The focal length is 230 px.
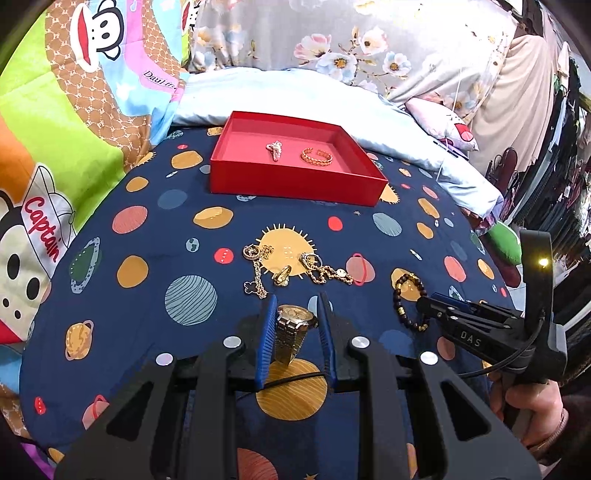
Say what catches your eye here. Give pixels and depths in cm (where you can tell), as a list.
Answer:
- navy planet-print sheet (148,207): 23.8 cm
- pale blue pillow (296,92)

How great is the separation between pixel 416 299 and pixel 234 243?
0.212 metres

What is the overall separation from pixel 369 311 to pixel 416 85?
137.0 cm

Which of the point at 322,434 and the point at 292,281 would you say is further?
the point at 292,281

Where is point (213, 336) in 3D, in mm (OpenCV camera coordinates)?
(-65, 77, 160)

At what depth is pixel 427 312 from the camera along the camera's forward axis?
198 millimetres

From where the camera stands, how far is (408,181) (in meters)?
0.453

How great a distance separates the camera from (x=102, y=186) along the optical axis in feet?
0.760

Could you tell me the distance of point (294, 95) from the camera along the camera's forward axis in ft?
2.236

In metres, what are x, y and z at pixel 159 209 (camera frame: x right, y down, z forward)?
(-0.166, -0.037, 0.240)

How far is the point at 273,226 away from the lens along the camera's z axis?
0.259 metres

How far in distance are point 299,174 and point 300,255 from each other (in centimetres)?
10.3

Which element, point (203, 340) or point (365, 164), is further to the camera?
point (365, 164)

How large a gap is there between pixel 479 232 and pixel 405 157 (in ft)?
2.161

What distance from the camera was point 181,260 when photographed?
200 millimetres

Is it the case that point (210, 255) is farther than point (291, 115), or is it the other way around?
point (291, 115)

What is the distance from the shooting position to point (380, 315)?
0.206 meters

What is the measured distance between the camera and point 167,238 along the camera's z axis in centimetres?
21.4
